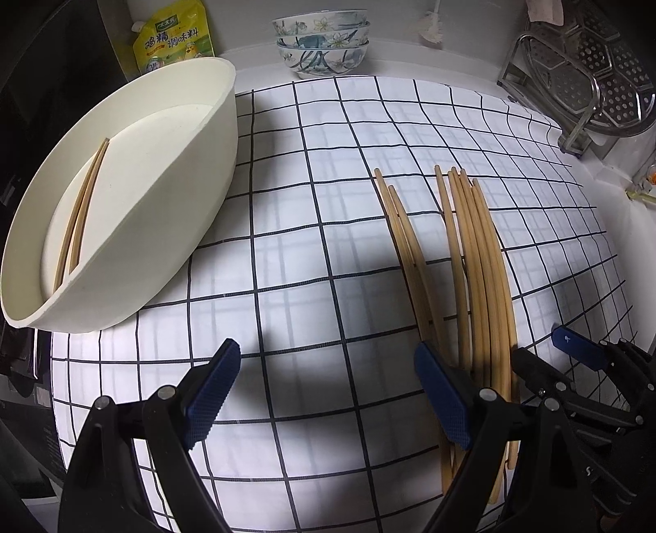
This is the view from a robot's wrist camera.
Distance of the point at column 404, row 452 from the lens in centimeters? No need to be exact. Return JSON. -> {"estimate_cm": 11}
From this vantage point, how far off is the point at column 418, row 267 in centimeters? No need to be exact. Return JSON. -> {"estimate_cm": 16}
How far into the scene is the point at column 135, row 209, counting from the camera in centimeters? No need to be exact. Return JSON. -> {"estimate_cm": 8}
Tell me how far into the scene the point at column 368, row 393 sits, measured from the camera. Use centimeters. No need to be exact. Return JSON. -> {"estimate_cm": 13}
